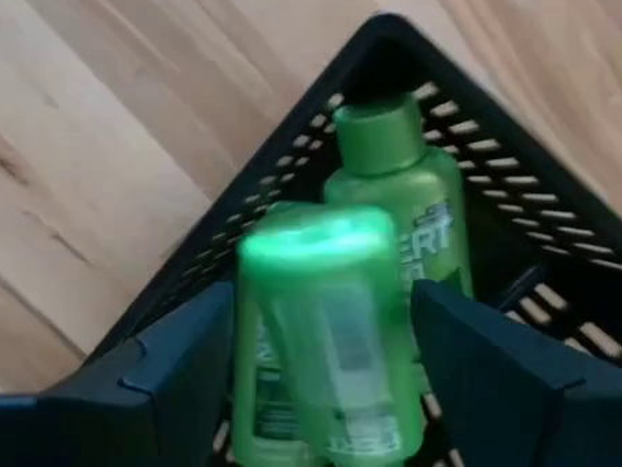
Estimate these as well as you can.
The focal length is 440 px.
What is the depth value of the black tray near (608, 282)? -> Around 12 centimeters.
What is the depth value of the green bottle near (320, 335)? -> Around 11 centimeters.
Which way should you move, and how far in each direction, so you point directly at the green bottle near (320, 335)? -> 0 centimeters to the left and 1 centimeter down.
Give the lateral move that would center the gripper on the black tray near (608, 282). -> For the black tray near (608, 282): 8 centimeters to the right.
